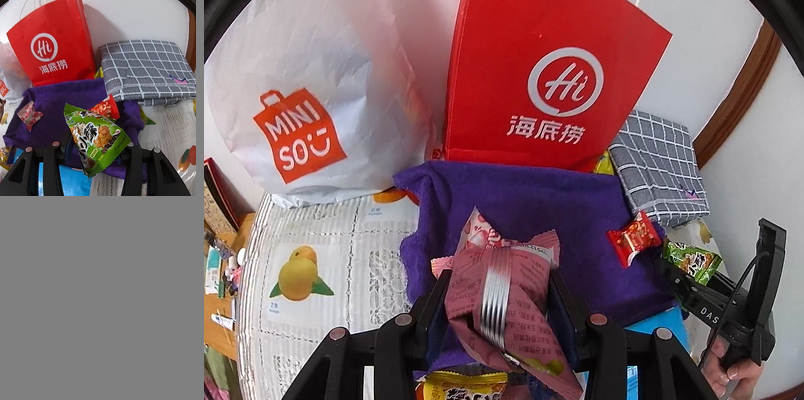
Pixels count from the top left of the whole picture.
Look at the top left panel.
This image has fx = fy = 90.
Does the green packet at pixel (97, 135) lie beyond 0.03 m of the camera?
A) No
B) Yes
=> B
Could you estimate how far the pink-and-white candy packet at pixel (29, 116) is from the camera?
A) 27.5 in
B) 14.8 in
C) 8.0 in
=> C
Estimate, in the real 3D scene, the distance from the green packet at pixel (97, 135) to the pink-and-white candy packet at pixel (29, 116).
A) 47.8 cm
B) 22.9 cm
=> B
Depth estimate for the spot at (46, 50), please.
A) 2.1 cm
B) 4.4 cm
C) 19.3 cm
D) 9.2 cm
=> C
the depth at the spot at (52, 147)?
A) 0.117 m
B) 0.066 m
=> B
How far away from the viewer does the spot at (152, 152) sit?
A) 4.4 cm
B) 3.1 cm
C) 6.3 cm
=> C
